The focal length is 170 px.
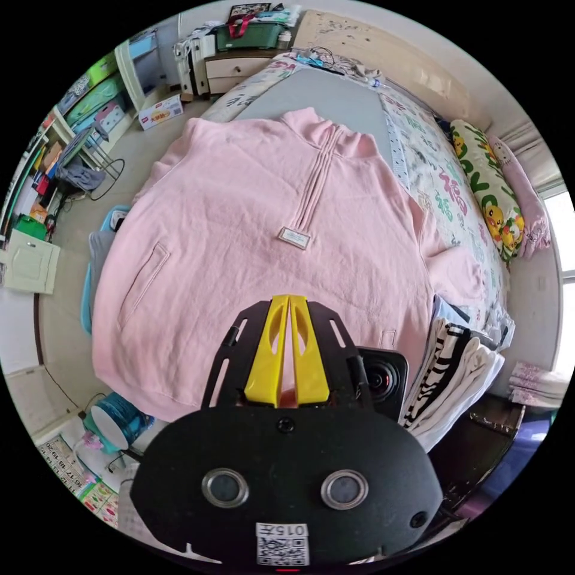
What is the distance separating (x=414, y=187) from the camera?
1.281 ft

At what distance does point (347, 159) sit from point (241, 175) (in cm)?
26.3

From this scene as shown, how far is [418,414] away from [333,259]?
0.420 m

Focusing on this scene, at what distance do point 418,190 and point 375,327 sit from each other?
49.0cm

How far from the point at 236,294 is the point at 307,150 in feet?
1.210

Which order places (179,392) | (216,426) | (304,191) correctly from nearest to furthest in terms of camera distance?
(216,426), (179,392), (304,191)

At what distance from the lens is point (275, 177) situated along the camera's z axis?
0.295m

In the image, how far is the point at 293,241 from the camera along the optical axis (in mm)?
267

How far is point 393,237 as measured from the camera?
0.324 metres

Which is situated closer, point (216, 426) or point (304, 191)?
point (216, 426)

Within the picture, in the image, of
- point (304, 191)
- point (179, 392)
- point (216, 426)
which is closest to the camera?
point (216, 426)

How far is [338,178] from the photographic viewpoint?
31.7 cm

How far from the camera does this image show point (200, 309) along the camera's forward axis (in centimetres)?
26.2

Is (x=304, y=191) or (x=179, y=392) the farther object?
(x=304, y=191)

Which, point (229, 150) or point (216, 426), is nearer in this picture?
point (216, 426)

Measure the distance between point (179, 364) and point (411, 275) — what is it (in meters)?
0.498

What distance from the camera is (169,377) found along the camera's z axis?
0.780 feet

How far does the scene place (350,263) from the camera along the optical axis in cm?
29.3

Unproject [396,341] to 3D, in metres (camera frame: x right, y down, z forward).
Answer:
(0.220, 0.097, 0.297)

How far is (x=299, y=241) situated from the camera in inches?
10.62

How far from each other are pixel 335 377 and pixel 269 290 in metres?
0.223

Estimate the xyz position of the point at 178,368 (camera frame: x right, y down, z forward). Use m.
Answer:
(-0.196, 0.133, 0.243)

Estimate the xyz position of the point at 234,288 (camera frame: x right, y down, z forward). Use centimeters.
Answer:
(-9.1, -0.8, 27.3)
